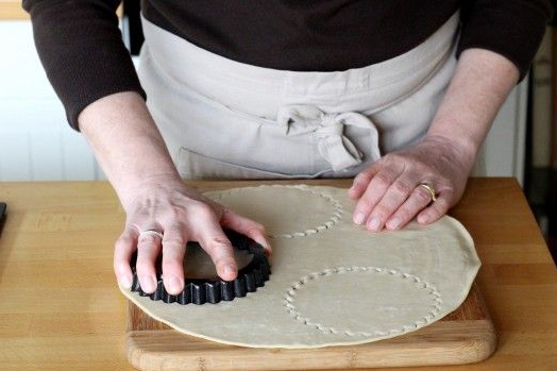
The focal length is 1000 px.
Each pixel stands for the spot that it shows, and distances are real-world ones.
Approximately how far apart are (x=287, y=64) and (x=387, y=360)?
0.46 m

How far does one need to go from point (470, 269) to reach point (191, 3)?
476 millimetres

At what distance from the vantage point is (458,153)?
3.92ft

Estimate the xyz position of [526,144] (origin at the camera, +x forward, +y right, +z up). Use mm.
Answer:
(2058, 513, 86)

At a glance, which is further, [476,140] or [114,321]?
[476,140]

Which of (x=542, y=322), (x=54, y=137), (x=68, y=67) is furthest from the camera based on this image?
(x=54, y=137)

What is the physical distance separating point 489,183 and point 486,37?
0.19m

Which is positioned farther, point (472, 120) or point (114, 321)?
point (472, 120)

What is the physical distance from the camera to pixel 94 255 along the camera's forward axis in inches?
41.6

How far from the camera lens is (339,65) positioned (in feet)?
3.95

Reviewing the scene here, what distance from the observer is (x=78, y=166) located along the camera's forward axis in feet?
6.04

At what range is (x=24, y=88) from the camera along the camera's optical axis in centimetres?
180

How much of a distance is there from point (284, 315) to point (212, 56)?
0.43 m

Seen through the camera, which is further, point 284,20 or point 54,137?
point 54,137

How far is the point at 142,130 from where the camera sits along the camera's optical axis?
1092 millimetres

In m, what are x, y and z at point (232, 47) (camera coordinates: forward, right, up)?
(1.21, -0.06, 0.17)

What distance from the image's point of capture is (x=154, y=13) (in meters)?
1.27

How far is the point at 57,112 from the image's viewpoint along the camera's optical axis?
1807mm

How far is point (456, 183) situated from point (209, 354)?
44 cm

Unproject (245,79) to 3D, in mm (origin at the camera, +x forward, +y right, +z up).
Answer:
(1209, -41, 129)

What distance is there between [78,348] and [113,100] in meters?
0.33

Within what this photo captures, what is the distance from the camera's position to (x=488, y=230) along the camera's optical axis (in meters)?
1.11

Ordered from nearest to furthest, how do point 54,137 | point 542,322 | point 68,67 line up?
point 542,322 < point 68,67 < point 54,137
